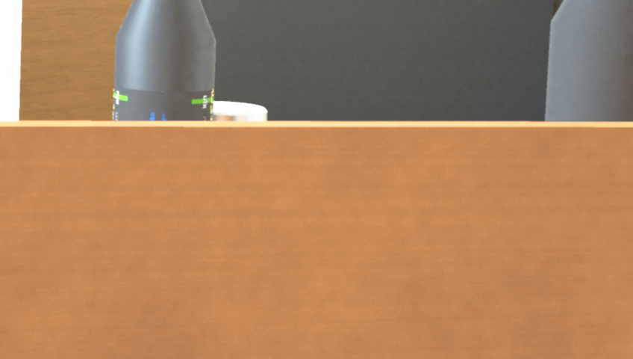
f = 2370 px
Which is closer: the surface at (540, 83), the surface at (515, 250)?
The surface at (515, 250).
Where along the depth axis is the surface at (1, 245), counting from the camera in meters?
1.1 meters.
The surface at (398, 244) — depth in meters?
1.1 meters.
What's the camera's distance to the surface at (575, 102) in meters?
1.5 meters.
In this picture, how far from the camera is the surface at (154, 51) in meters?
1.8 meters.
